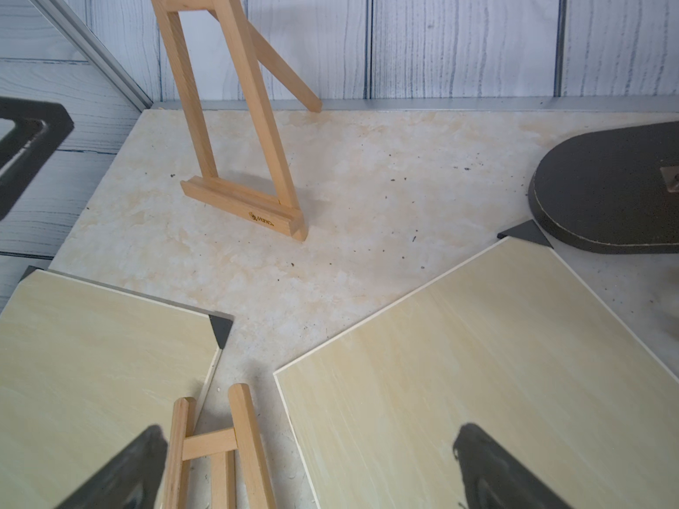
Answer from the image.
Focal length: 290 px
- Is the board @ (x=503, y=349) sitting left or right of the fingertips?
= right
- gripper to the small wooden easel @ (x=217, y=444): go left or go right?
= left
- After a 0.09 meters push forward along its pointing axis, is the end effector still shy of the board @ (x=503, y=349)? Yes or no?
= yes
- How far forward until the jaws are level with the small wooden easel @ (x=217, y=444), in m? Just the number.
= 0.118
